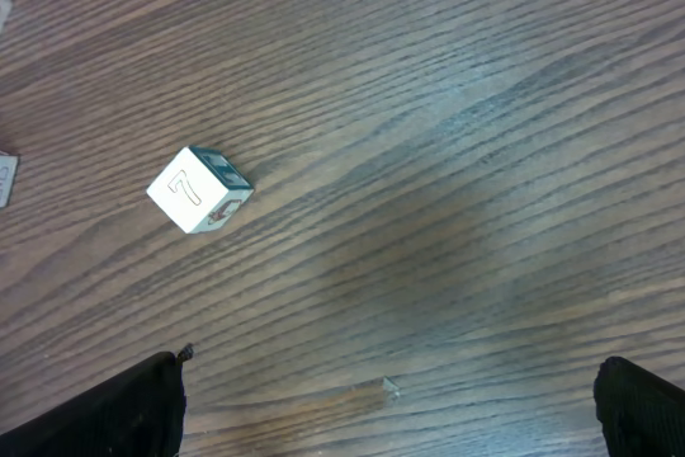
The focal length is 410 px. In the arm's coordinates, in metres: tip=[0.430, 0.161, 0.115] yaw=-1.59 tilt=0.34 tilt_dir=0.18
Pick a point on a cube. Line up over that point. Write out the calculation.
Cube: pixel (198, 189)
Where the gripper would land: (416, 272)
Gap right in the picture ≈ -0.100 m
Gap up in the picture ≈ 0.042 m
Picture right, in the arm's axes = (cos(yaw), sin(yaw)) = (cos(-1.59), sin(-1.59)) = (-0.019, -1.000)
Picture up, in the arm's axes = (-sin(yaw), cos(yaw)) = (1.000, -0.019)
Move = gap right × picture right + gap up × picture up = -0.100 × (-0.019, -1.000) + 0.042 × (1.000, -0.019) = (0.044, 0.099) m
Goal = tip + move = (0.430, 0.161) + (0.044, 0.099) = (0.474, 0.260) m
Distance to move = √(0.044² + 0.099²) = 0.108 m
Already lined up (within 0.02 m)? 0.108 ≥ 0.02, so no
